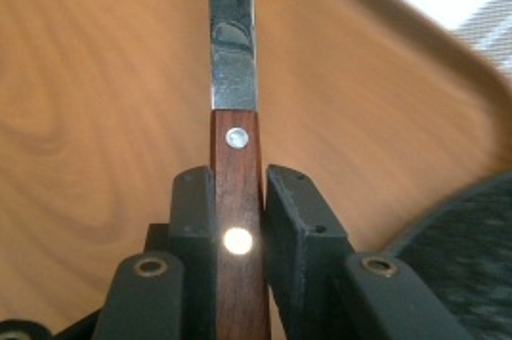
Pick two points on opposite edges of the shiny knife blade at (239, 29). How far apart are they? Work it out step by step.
Real size ~ 1.1 cm
Endpoints: (212, 30), (254, 29)
Size in the image = sqrt((254 - 212)**2 + (30 - 29)**2) = 42 px
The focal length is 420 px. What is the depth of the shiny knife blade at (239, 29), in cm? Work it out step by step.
Distance = focal length * real size / size in the image = 420 * 1.1 / 42 = 11.0 cm
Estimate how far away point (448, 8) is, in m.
0.18
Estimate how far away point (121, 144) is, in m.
0.17
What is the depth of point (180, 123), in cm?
16.7
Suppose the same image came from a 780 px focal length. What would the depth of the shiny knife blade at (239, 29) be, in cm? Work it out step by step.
Distance = focal length * real size / size in the image = 780 * 1.1 / 42 = 20.4 cm
